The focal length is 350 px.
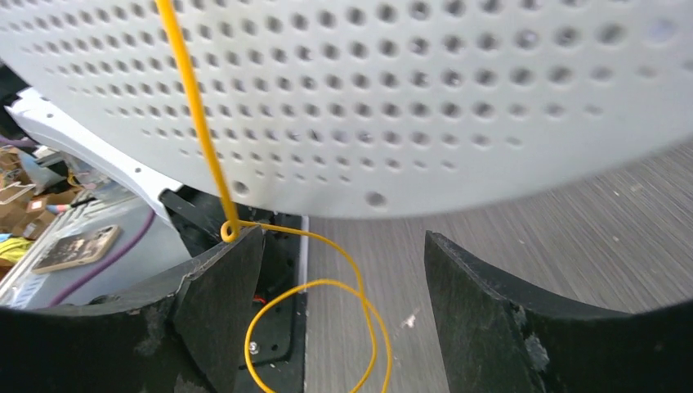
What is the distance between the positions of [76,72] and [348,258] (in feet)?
1.041

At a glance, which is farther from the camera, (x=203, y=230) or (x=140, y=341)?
(x=203, y=230)

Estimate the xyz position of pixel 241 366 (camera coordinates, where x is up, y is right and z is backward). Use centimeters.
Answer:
(-15.4, -9.8, -32.2)

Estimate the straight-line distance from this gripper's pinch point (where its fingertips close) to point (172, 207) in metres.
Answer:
0.194

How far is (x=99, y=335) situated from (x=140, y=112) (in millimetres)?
41

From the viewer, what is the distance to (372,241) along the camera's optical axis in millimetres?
393

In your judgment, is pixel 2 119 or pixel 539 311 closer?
pixel 539 311

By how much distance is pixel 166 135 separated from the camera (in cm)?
7.1

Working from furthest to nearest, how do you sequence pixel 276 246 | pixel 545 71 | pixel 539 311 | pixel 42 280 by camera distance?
pixel 42 280
pixel 276 246
pixel 539 311
pixel 545 71

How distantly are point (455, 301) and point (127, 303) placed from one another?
84 millimetres

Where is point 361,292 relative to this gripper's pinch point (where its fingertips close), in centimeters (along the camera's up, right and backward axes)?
(-7.3, 1.5, -18.6)

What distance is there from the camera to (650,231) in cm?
29.3

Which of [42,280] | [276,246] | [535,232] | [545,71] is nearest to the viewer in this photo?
[545,71]

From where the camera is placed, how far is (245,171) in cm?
6.9

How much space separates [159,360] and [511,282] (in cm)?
8.3

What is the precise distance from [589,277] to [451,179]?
29.6 centimetres

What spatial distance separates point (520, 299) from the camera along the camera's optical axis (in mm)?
76

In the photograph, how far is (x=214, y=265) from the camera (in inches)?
3.90

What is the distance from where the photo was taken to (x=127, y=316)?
0.059m

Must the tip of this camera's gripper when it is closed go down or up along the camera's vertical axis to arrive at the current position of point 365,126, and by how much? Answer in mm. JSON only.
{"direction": "up", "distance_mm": 28}

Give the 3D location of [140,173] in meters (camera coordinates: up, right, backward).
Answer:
(0.021, -0.178, -0.299)

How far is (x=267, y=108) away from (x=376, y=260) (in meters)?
0.325

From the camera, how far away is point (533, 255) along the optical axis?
12.36 inches

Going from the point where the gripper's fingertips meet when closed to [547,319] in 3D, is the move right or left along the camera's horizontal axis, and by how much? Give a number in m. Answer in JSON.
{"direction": "right", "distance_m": 0.036}

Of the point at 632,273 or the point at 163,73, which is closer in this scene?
the point at 163,73

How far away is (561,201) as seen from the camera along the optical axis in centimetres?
34.4

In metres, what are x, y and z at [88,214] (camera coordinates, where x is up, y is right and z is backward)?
(-0.034, -0.516, -0.695)
